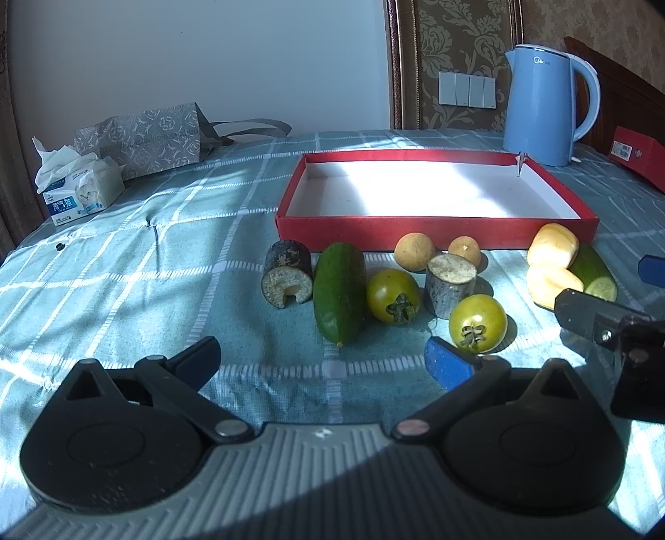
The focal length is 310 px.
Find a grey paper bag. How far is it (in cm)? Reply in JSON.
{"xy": [151, 141], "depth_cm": 48.4}
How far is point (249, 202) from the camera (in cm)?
35.1
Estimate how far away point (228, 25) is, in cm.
58.4
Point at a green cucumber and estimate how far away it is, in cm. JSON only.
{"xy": [340, 280], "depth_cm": 18.1}
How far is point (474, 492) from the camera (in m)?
0.038
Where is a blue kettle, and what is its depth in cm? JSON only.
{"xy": [541, 130], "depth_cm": 42.5}
